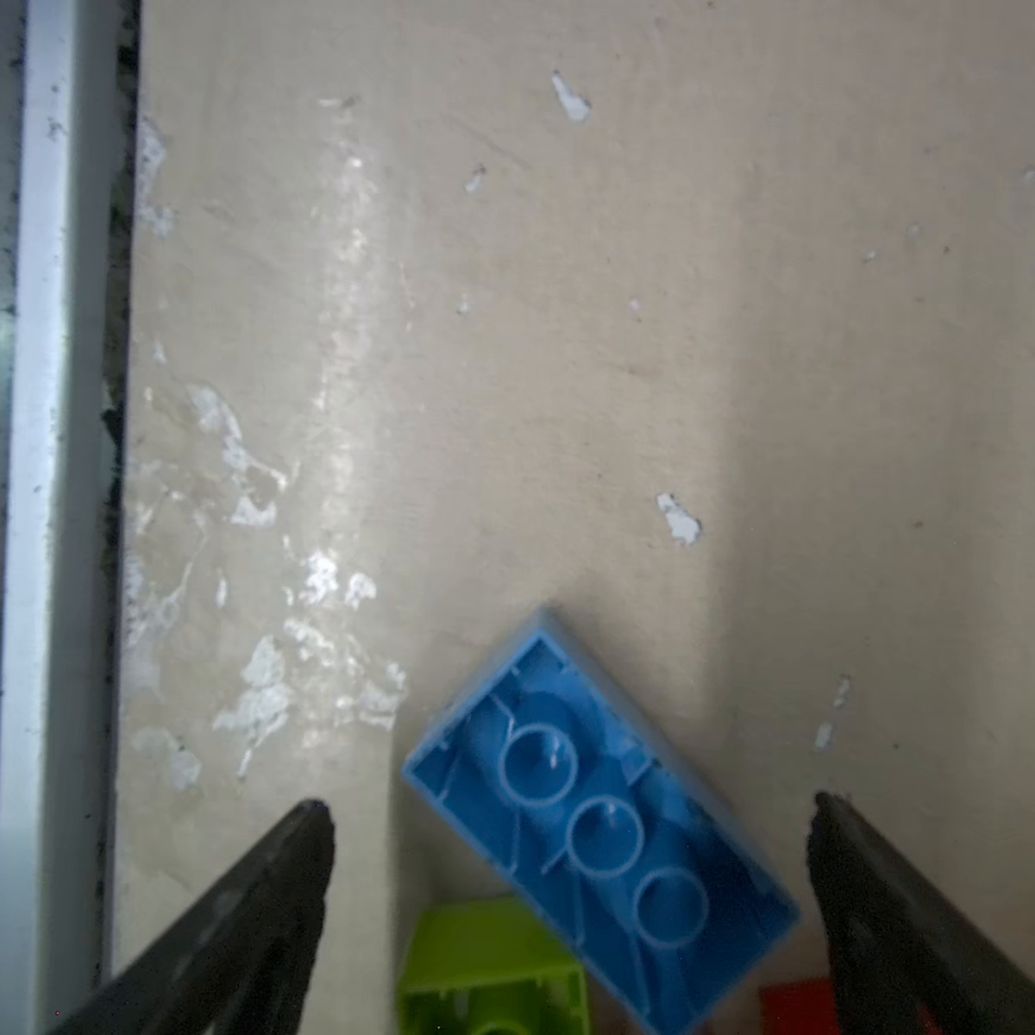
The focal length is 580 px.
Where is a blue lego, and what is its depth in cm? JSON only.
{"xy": [548, 770], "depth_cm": 10.0}
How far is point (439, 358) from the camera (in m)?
0.115
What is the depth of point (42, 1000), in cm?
11.7
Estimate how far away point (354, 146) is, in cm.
11.3
